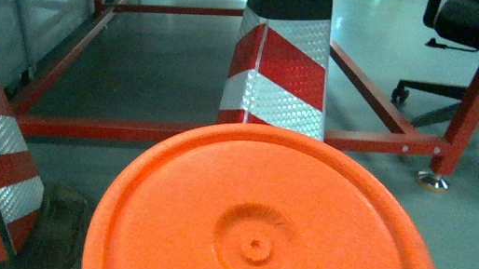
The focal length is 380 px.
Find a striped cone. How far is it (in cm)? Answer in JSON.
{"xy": [275, 87], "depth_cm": 55.5}
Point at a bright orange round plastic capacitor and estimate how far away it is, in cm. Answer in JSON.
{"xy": [243, 235], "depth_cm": 6.3}
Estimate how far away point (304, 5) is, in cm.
51.5
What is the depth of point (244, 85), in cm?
56.7
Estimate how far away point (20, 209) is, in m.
0.679
